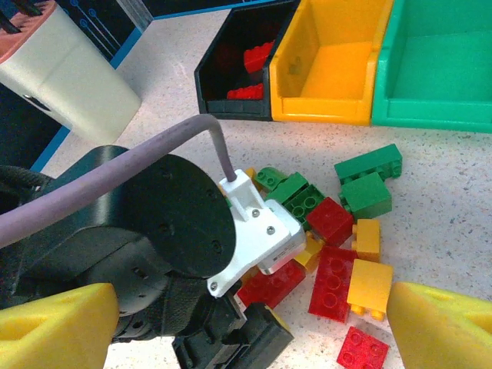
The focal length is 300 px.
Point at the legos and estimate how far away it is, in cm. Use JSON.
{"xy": [367, 195], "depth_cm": 28.8}
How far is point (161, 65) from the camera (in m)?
0.635
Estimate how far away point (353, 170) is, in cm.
30.7
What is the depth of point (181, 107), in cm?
53.3
